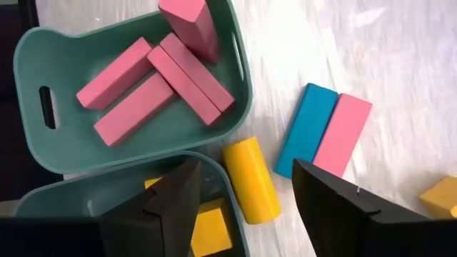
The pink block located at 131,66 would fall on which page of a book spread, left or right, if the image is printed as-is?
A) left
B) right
A
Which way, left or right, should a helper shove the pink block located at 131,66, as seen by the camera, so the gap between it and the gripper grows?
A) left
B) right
A
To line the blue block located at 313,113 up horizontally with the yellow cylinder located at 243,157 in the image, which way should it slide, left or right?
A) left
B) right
A
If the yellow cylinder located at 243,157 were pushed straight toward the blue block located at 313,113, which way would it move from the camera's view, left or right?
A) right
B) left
A
